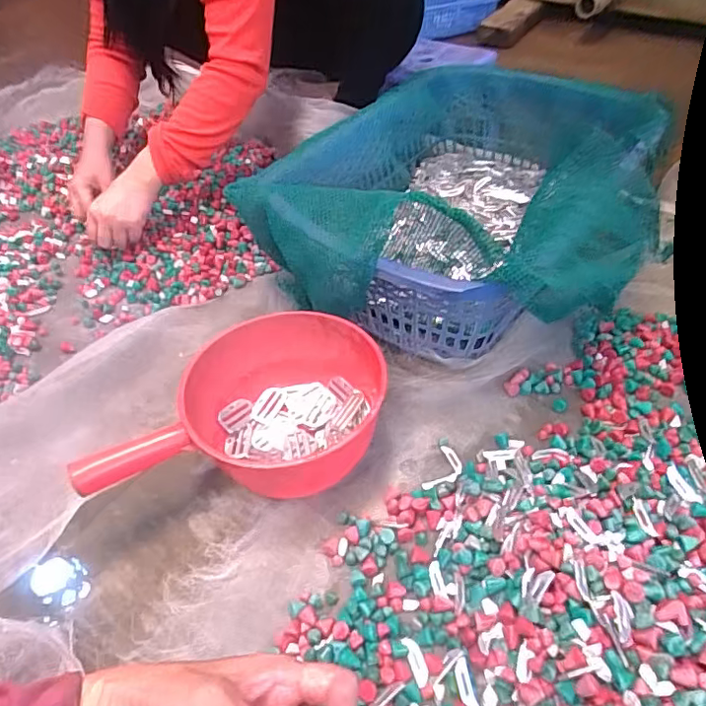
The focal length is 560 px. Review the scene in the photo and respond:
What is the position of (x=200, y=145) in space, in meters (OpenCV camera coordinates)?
(-0.212, -0.289, 0.777)

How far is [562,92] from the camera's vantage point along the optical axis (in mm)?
837

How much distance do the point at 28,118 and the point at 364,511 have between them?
116.5 centimetres

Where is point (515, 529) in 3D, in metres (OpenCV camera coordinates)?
(0.138, 0.151, 0.475)

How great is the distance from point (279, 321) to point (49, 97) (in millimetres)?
980

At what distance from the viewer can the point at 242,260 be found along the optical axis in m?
0.800

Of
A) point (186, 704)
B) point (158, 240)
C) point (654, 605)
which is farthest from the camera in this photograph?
point (158, 240)

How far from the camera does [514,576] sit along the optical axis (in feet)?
1.490

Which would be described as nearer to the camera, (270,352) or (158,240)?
(270,352)

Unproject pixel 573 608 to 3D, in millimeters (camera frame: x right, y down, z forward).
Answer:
(166, 193, 421)

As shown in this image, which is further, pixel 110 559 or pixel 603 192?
pixel 603 192

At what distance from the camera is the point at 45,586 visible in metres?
0.487

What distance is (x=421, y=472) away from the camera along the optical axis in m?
0.556

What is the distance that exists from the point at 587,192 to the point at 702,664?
17.43 inches

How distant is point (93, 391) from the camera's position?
2.067 ft

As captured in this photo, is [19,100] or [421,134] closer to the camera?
[421,134]

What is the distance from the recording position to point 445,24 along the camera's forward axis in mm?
2016

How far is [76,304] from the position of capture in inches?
29.86

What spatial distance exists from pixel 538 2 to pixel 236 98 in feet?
5.595

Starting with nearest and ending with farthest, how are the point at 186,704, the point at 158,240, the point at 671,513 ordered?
the point at 186,704
the point at 671,513
the point at 158,240

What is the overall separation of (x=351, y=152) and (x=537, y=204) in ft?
0.814

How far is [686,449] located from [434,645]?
1.031 feet

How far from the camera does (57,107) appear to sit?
3.917ft
